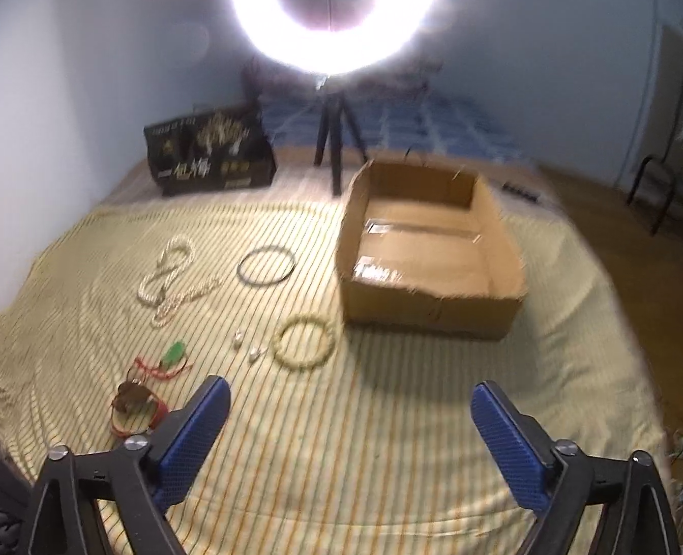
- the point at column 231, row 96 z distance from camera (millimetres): 1022
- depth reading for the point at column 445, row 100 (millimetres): 1198
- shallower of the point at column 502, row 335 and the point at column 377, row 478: point at column 377, row 478
